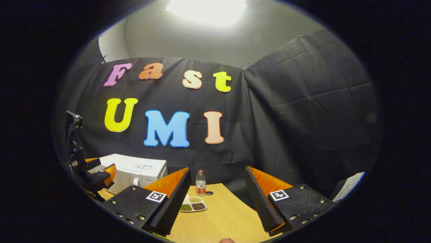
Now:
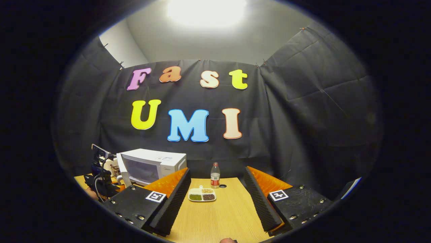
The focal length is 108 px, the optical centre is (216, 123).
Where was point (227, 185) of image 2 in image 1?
[213, 191]
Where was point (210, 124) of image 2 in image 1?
[191, 127]
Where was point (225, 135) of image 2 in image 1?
[206, 140]
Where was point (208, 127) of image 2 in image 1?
[189, 130]
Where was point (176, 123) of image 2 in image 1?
[154, 125]
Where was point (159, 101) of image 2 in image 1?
[135, 100]
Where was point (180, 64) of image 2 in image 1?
[163, 61]
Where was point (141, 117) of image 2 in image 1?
[116, 117]
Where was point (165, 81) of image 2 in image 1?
[145, 79]
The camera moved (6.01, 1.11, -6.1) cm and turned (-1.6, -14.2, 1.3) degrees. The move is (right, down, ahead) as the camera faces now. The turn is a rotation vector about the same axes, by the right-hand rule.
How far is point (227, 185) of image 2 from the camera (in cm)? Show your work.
Same point in image 1: (213, 191)
Lens distortion: too large to triangulate
Estimated depth ≈ 65.5 cm
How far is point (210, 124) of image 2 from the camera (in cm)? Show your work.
Same point in image 1: (191, 127)
Lens distortion: small
Without the rotation = (191, 127) rotated by (1.6, 14.2, -1.3) degrees = (218, 124)
Shift in x = 218 − 210 = 8 px, too small to triangulate
Estimated depth ≈ 89.8 cm
